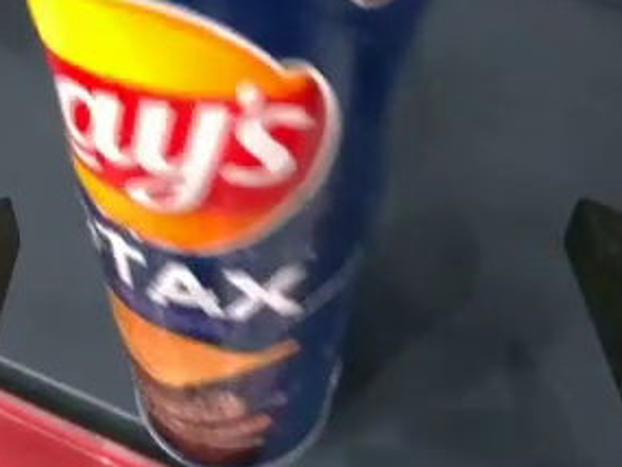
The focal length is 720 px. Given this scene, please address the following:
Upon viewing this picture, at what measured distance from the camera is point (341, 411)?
232mm

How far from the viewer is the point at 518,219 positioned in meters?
0.29

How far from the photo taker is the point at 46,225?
0.26 m

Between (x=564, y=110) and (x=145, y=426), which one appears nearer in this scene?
(x=145, y=426)

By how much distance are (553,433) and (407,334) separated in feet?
0.18

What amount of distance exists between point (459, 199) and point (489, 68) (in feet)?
0.27

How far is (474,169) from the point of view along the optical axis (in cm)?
30.1

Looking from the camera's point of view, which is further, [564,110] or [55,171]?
[564,110]

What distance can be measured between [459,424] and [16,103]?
21.8 cm

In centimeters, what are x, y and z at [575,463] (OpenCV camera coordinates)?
(8.2, 7.3, 23.3)

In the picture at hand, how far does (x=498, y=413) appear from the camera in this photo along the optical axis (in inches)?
9.41

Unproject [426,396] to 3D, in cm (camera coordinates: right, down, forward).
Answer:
(3.7, 5.4, 23.9)

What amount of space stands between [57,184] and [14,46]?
3.43 inches

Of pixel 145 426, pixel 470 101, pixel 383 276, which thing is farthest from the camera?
pixel 470 101

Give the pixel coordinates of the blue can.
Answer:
[217, 184]

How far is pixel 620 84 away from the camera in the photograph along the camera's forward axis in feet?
1.12

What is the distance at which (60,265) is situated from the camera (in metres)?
0.25

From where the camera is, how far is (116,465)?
0.700ft
